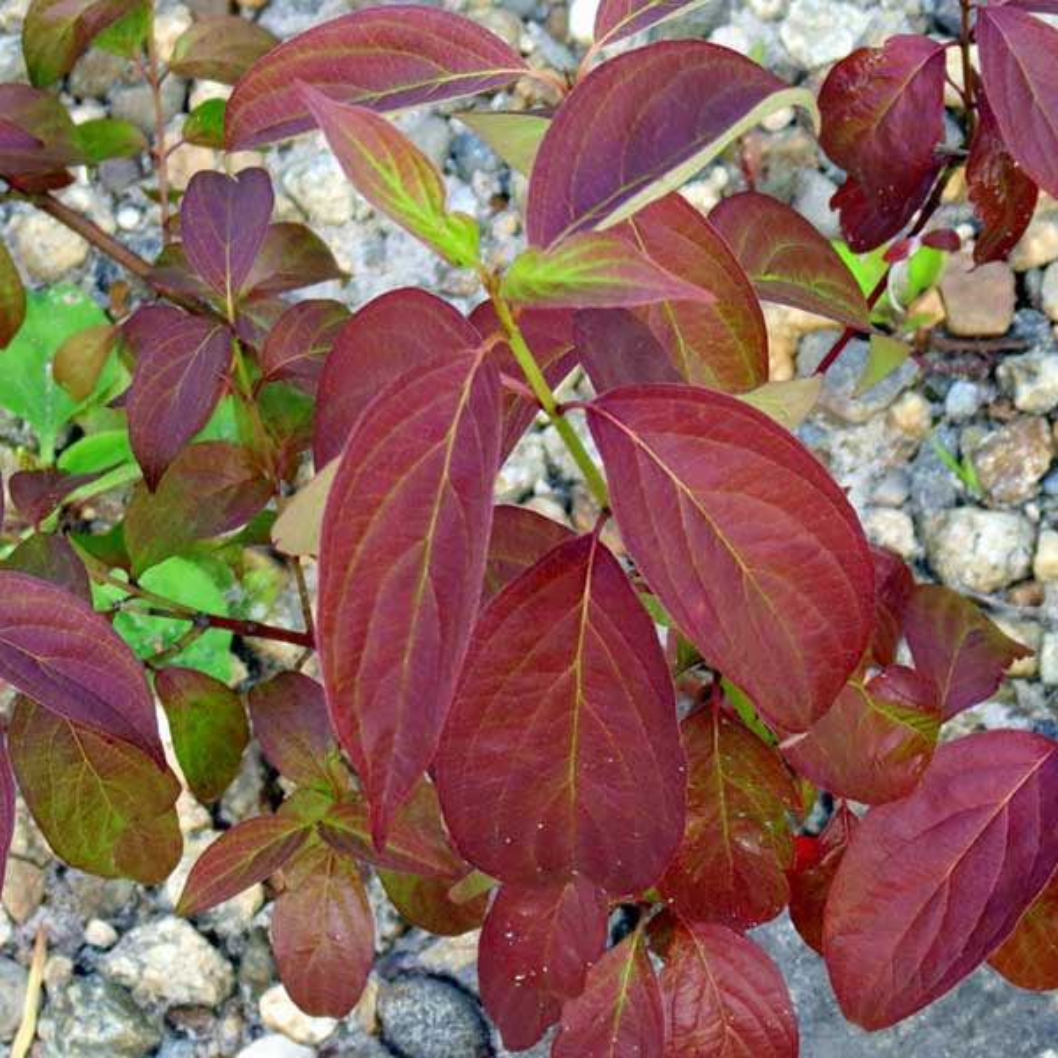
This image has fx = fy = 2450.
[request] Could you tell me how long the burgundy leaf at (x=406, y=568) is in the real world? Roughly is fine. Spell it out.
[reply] Seven centimetres
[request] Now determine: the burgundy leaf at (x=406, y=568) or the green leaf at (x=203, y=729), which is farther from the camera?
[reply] The green leaf
